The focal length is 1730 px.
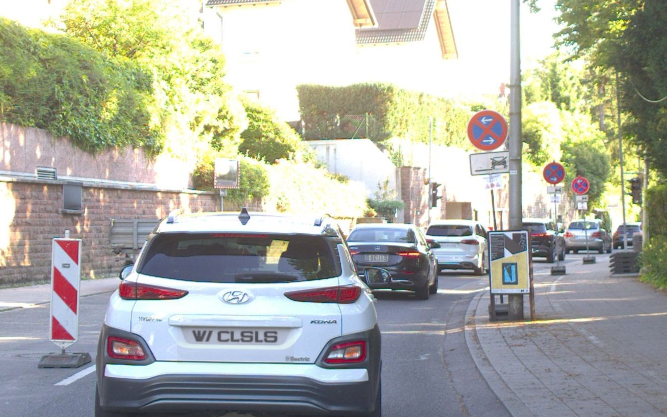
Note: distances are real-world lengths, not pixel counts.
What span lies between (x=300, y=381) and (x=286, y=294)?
0.52m

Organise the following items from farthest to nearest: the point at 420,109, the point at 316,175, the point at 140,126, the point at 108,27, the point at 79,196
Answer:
the point at 420,109
the point at 316,175
the point at 108,27
the point at 140,126
the point at 79,196

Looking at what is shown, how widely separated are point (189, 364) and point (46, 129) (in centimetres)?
3099

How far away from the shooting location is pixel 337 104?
78440mm

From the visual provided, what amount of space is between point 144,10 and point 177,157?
14.6 ft

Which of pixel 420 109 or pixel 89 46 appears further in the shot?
pixel 420 109

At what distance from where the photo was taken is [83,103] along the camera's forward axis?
42.7 m

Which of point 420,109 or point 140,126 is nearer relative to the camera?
point 140,126

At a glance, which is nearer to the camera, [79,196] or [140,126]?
[79,196]

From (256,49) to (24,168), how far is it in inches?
1650

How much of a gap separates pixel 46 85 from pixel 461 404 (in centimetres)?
2673

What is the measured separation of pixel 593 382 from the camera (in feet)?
50.5

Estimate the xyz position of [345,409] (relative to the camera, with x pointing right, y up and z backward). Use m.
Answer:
(0.07, -1.17, -10.09)

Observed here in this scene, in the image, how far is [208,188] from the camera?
5451cm

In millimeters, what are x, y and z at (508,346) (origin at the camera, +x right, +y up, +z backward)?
(2035, -1595, -20142)

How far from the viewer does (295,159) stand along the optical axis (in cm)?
7146

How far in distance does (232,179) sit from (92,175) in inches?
415

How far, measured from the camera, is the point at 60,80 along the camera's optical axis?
4104 cm

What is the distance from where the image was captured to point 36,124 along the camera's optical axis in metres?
39.6

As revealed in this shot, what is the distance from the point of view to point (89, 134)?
142ft

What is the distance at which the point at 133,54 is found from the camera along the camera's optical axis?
52.9 m

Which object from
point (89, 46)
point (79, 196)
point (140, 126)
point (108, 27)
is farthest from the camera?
point (108, 27)

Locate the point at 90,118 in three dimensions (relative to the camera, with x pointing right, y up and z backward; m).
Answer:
(-6.08, 2.25, -43.08)
